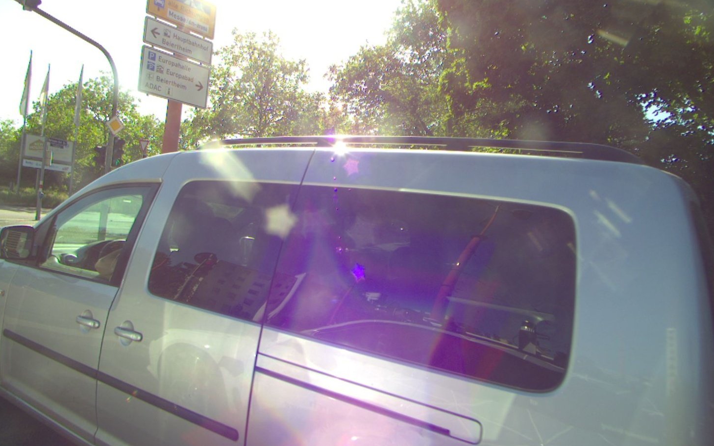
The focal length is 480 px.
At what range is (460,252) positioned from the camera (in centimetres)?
156

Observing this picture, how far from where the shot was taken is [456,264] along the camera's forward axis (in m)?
1.53

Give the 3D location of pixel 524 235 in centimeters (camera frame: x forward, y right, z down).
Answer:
(141, 48, 3)

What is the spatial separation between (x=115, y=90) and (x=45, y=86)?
5.33 meters

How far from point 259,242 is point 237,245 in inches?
4.0

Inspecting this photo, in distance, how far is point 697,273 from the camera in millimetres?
1287

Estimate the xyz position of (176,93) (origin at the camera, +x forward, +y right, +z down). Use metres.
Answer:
(12.92, -4.90, -3.37)

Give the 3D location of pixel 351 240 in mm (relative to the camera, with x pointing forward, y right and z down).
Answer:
(1757, -23, 61)

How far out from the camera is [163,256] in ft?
9.79

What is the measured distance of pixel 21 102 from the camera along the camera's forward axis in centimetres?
3236

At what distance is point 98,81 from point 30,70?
7228 mm

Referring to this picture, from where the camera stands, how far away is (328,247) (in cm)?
180

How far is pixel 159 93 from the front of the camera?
12568mm

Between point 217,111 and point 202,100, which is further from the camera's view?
point 217,111

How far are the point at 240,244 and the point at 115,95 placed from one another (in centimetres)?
4541

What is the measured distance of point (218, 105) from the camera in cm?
3354

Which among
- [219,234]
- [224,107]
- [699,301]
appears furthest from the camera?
[224,107]

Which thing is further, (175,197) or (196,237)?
(175,197)

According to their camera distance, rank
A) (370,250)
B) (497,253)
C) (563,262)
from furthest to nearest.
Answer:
(370,250), (497,253), (563,262)

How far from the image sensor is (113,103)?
3781 centimetres

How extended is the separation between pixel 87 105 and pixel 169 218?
41.7 m

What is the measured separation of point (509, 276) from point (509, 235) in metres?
0.13
